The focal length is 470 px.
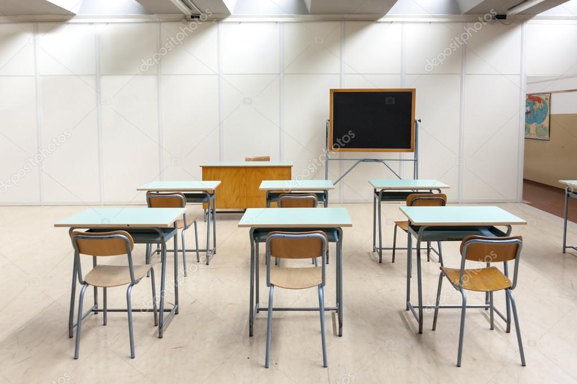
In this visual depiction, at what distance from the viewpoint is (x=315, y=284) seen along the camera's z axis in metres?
2.77

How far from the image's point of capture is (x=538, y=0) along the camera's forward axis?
6.73 metres

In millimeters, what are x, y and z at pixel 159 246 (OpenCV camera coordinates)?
(-1370, 586, 5043)

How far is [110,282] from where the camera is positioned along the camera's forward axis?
112 inches

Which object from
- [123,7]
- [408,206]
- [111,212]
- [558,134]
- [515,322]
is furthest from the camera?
[558,134]

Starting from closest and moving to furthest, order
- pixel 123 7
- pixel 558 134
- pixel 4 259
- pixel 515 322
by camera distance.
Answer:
1. pixel 515 322
2. pixel 4 259
3. pixel 123 7
4. pixel 558 134

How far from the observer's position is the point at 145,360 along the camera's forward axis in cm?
272

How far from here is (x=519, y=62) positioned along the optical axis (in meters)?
7.69

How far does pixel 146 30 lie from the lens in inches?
301

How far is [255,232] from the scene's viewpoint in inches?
123

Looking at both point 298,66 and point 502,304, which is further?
point 298,66

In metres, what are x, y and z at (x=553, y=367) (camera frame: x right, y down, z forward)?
(1.46, 0.97, 2.61)

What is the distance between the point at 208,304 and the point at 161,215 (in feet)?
2.67

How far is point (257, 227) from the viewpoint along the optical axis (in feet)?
10.2

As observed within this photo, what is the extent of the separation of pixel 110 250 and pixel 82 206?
564cm

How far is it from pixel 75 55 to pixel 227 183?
11.4 feet

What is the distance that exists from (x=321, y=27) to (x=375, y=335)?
19.2 feet

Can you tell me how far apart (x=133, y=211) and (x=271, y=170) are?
335 centimetres

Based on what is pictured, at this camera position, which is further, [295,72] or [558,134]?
[558,134]

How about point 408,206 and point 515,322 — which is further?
point 408,206

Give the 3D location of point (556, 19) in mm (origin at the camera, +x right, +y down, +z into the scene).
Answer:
(4299, -2765, 7598)

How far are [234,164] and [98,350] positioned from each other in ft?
13.5

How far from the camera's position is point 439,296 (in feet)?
10.2
